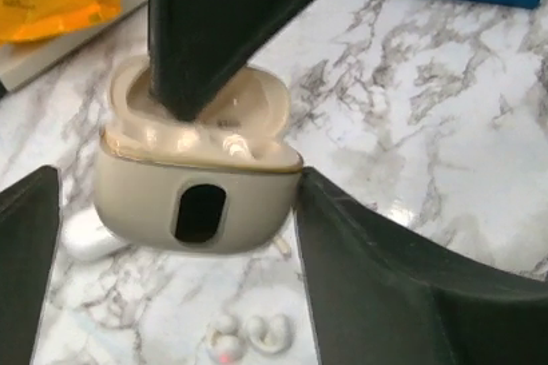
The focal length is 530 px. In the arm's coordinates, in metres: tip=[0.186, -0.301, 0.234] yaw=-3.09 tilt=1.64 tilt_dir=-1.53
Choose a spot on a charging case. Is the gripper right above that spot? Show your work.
Charging case: pixel (205, 185)
Where the gripper would land: (176, 180)
Offset right in the image ≈ 0.012 m
Offset up in the image ≈ -0.015 m
Image right, in the arm's axes = (cos(yaw), sin(yaw)) = (cos(-3.09), sin(-3.09)) = (-0.999, -0.052)
Image up, in the arm's axes = (-sin(yaw), cos(yaw)) = (0.052, -0.999)
Move = offset right * image right + offset up * image up = 0.012 * (-0.999, -0.052) + (-0.015) * (0.052, -0.999) = (-0.013, 0.014) m
Target = tip + move = (0.186, -0.301) + (-0.013, 0.014) = (0.173, -0.287) m
Distance to move = sqrt((-0.013)^2 + 0.014^2) = 0.019 m
Lined up (within 0.02 m)? 0.019 < 0.02, so yes
